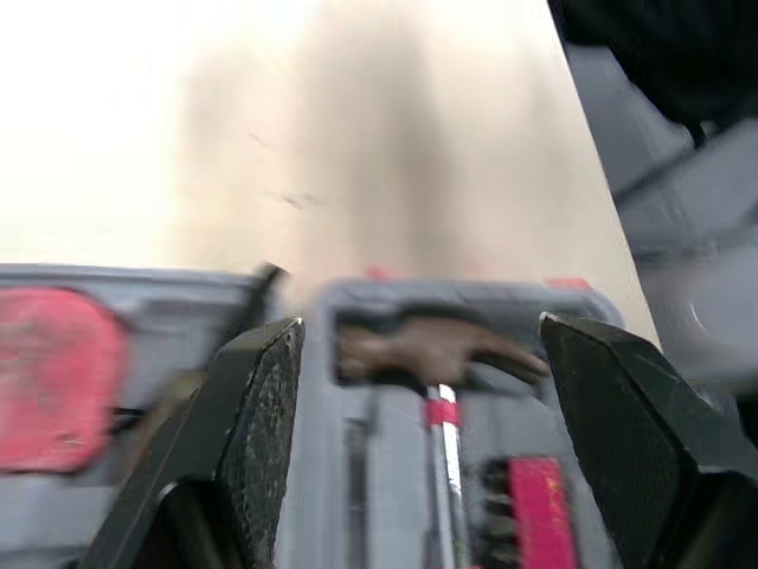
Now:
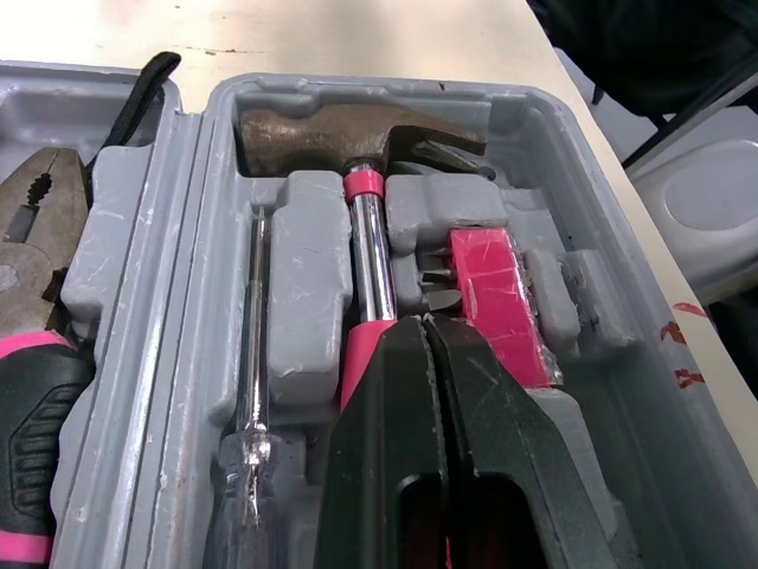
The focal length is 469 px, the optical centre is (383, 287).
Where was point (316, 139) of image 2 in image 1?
[400, 358]
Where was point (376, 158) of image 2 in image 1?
[450, 381]
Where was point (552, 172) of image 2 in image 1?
hidden
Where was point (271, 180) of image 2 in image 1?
[360, 396]
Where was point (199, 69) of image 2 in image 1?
[279, 218]
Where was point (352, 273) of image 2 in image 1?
[429, 500]
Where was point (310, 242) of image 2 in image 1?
[398, 477]
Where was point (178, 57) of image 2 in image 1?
[280, 274]
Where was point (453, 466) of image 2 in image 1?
on the gripper
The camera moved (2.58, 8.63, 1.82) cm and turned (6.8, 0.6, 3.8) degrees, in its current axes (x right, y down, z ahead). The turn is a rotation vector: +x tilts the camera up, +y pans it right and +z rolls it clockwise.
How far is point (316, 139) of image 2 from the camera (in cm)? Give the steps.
In image 1: (400, 358)
Lens distortion: small
Corrected for the turn = (400, 358) rotated by (-6.8, -0.6, -3.8) degrees = (402, 415)
Parallax in y = 415 - 139 = 276 px
Pixels from centre = 415 - 287 = 128 px
Depth = (focal length × move down - pixels from centre × move ahead) / parallax = (469 × 8.63 - 128 × 1.82) / 276 = (4047.47 - 232.96) / 276 = 3814.51 / 276 = 13.8 cm
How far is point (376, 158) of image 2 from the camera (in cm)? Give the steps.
In image 1: (450, 381)
Lens distortion: small
Corrected for the turn = (450, 381) rotated by (-6.8, -0.6, -3.8) degrees = (455, 436)
Parallax in y = 436 - 158 = 278 px
Pixels from centre = 436 - 287 = 149 px
Depth = (focal length × move down - pixels from centre × move ahead) / parallax = (469 × 8.63 - 149 × 1.82) / 278 = (4047.47 - 271.18) / 278 = 3776.29 / 278 = 13.6 cm
